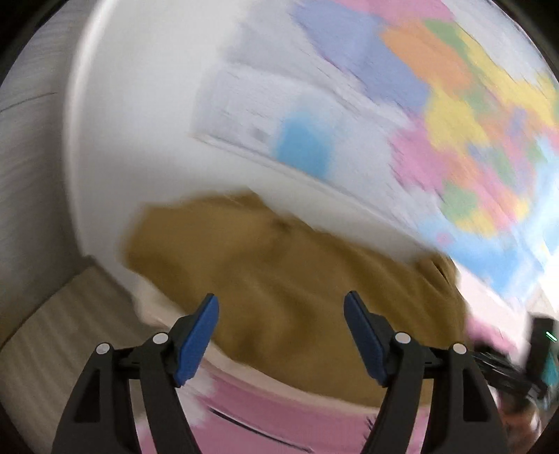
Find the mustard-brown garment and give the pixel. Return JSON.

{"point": [280, 279]}

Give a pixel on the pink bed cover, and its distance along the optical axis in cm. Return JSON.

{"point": [280, 416], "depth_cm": 19.3}

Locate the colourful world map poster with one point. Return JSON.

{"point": [437, 105]}

